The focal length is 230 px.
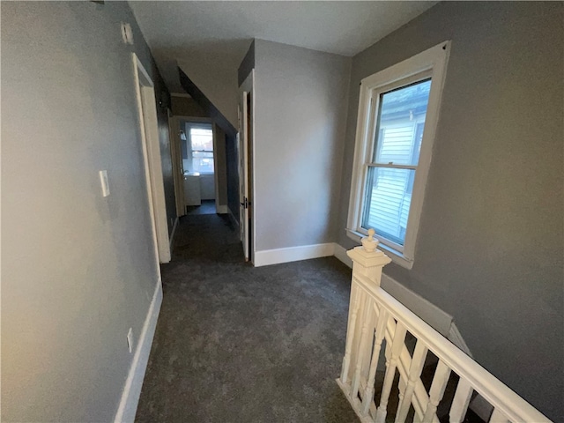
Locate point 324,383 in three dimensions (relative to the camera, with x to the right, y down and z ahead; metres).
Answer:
(0.27, 1.07, 1.43)

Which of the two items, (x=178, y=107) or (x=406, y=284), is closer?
(x=406, y=284)

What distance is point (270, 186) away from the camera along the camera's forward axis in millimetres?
2680

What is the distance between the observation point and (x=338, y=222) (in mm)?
3107

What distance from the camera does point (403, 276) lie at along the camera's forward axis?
6.95 ft

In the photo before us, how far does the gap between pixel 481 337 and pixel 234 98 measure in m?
3.57

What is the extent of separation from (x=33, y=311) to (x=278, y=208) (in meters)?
2.28

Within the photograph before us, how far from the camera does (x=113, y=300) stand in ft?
3.65

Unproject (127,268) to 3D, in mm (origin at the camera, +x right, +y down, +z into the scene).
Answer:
(-906, 333, 1345)

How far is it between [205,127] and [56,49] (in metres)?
6.15

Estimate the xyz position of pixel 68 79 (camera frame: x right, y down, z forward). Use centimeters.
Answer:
(-79, -48, 84)

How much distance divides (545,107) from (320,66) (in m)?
1.98

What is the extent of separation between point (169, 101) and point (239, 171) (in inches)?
94.9

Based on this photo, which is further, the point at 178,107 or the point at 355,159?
the point at 178,107

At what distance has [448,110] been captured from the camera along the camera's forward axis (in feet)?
5.45

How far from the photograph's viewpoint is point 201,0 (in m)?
1.71

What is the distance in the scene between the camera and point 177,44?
2422mm

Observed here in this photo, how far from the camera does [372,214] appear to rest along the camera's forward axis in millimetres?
2635

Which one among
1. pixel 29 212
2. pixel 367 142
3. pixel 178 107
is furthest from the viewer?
pixel 178 107

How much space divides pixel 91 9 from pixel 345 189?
8.53 feet

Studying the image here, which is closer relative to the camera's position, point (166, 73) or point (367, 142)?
point (367, 142)

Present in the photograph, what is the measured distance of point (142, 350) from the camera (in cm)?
146

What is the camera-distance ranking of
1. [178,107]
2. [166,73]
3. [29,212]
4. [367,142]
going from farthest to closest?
[178,107] > [166,73] > [367,142] > [29,212]
